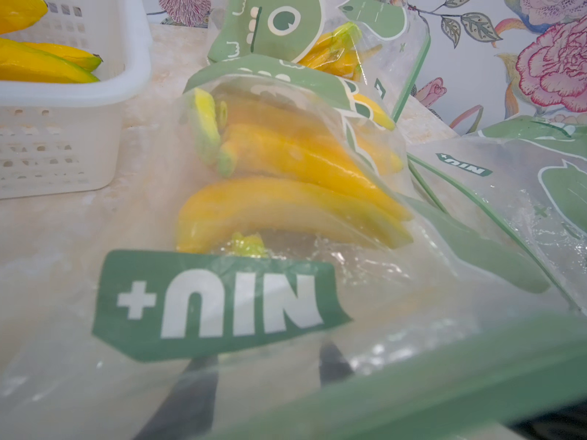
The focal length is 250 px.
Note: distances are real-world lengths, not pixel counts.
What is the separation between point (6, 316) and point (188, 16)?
1.639ft

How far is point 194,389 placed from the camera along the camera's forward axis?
0.068 m

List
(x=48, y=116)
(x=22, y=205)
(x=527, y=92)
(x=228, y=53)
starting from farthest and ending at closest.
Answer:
1. (x=527, y=92)
2. (x=228, y=53)
3. (x=22, y=205)
4. (x=48, y=116)

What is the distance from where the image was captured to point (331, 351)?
75 millimetres

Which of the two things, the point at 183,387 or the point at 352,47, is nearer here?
the point at 183,387

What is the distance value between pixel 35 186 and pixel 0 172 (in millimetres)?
23

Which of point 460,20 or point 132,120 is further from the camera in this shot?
point 460,20

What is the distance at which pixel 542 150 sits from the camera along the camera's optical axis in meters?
0.370

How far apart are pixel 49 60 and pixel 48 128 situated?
0.439 ft

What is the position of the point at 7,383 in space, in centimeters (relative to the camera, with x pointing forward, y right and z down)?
(11.6, -15.0, 8.0)

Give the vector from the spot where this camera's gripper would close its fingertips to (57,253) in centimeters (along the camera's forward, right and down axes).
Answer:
(6.0, -15.4, -2.6)

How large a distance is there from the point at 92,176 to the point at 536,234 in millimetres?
427

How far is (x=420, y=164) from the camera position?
349mm

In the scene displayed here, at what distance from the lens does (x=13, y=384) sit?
11.7cm

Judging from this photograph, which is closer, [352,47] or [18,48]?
[18,48]

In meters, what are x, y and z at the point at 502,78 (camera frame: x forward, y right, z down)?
(0.514, 0.400, -0.256)

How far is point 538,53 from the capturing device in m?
0.471

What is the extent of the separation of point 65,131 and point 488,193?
39.9 cm

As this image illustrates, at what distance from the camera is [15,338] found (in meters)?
0.127

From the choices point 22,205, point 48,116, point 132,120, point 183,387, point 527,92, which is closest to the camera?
point 183,387

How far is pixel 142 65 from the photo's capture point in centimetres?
13.1

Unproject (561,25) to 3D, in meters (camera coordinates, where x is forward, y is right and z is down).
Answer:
(0.445, 0.437, -0.300)

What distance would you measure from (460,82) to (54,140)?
69.8cm

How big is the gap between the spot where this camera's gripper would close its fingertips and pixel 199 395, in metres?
0.030

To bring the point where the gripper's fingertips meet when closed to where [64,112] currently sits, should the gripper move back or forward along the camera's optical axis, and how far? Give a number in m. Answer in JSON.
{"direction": "forward", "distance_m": 0.018}

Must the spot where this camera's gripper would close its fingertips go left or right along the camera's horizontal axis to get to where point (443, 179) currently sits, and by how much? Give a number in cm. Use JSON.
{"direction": "right", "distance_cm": 20.2}

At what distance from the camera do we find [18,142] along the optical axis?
11.8 cm
